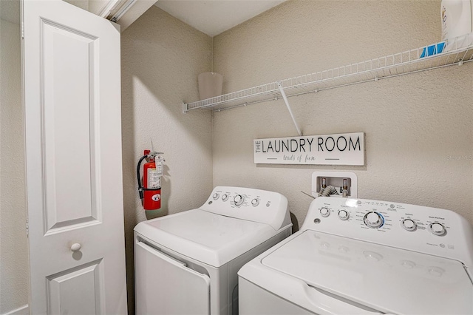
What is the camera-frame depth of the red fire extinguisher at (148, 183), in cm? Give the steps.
Opposite edges: (150, 150), (147, 210)
Actual size across the line of sight ~ 40.2 cm
Size in pixels = sqrt((150 - 147)**2 + (210 - 150)**2) = 60 px
Focal length ~ 230 px
Depth = focal length * actual size / size in pixels = 230 * 40.2 / 60 = 154.1 cm
